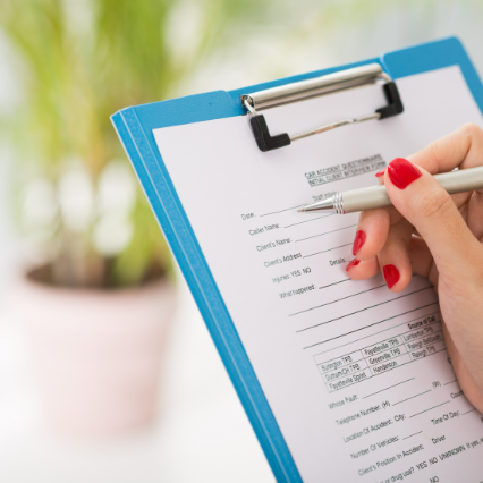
> Can you tell how far the clipboard clip near (318, 91) is from the camera (centimeters)?
About 45.8 cm.
> What's the range from the camera to the point at (319, 312) (centimeters)?
About 42.1 cm.
> Camera-to-point at (398, 137) range (centimeters)?
About 47.6 cm.
> Is the point at (278, 349) less than 86 cm out from the lens? Write 1 for yes and 0 for no.
1
> How far is the point at (372, 255) from me, looking through this camera (centimeters)?
About 43.0 cm.
